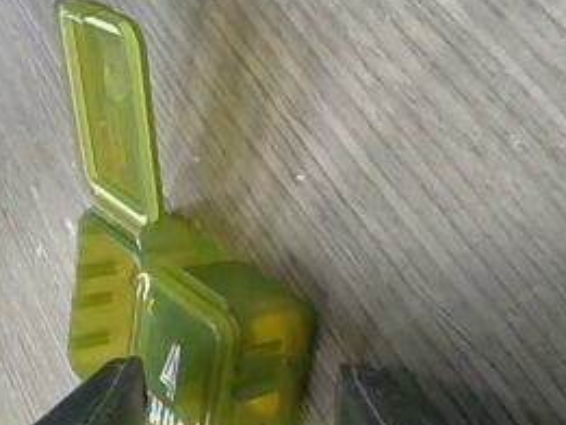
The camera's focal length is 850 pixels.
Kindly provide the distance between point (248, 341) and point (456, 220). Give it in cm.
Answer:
Approx. 4 centimetres.
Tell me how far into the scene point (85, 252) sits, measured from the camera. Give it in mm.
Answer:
Approx. 179 millimetres.
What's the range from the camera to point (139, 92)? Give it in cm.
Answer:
Approx. 15 centimetres.
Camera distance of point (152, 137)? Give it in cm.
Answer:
Approx. 15 centimetres.
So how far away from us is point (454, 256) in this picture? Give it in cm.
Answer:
Approx. 13 centimetres.
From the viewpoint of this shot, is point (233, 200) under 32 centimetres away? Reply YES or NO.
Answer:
YES.
